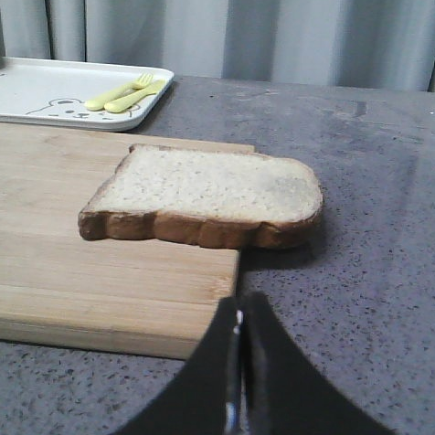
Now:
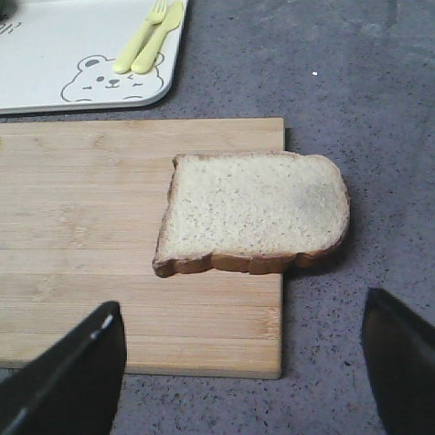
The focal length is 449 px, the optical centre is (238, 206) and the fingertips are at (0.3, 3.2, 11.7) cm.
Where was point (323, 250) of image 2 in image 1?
[292, 222]
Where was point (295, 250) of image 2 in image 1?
[259, 219]
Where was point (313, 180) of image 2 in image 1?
[284, 174]
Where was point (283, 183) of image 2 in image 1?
[250, 172]
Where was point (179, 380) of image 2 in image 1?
[78, 355]
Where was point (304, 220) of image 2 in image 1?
[271, 199]
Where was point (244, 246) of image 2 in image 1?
[197, 210]
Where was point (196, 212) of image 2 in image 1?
[146, 182]
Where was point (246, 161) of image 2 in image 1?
[211, 155]
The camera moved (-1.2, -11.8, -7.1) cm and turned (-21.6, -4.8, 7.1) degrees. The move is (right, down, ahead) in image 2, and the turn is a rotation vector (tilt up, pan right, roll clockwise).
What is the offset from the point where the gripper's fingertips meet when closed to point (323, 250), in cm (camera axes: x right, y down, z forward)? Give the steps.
Match in image 1: (292, 222)
Lens distortion: small
With the camera's turn undone = (292, 222) rotated by (21.6, 4.8, -7.1) degrees = (326, 36)
Disparity in y = 36 - 250 = -214 px
Pixels from centre = 36 - 206 = -170 px
Depth = (focal length * move down - pixels from centre * move ahead) / disparity = (449 * (-11.8) - (-170) * (-7.1)) / (-214) = (-5298.2 - 1207) / (-214) = -6505.2 / (-214) = 30.4 cm
Right of the camera = (x - centre x) * depth / focal length = (323 - 238) * 30.4 / 449 = 5.8 cm
Down from the camera = (y - centre y) * depth / focal length = (250 - 206) * 30.4 / 449 = 3.0 cm
From the fingertips = (right, down, depth) - fingertips = (5.8, 3.0, 30.4) - (0.3, 3.2, 11.7) = (5.5, -0.2, 18.7) cm
If I closed now, would that point be between the fingertips? no
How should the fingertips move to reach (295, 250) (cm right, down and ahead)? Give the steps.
Match in image 1: (259, 219)
Lens distortion: small
With the camera's turn undone = (259, 219) rotated by (21.6, 4.8, -7.1) degrees = (290, 37)
Disparity in y = 37 - 250 = -213 px
Pixels from centre = 37 - 206 = -169 px
Depth = (focal length * move down - pixels from centre * move ahead) / disparity = (449 * (-11.8) - (-169) * (-7.1)) / (-213) = (-5298.2 - 1199.9) / (-213) = -6498.1 / (-213) = 30.5 cm
Right of the camera = (x - centre x) * depth / focal length = (295 - 238) * 30.5 / 449 = 3.9 cm
Down from the camera = (y - centre y) * depth / focal length = (250 - 206) * 30.5 / 449 = 3.0 cm
From the fingertips = (right, down, depth) - fingertips = (3.9, 3.0, 30.5) - (0.3, 3.2, 11.7) = (3.6, -0.2, 18.8) cm
If I closed now, would that point be between the fingertips? no
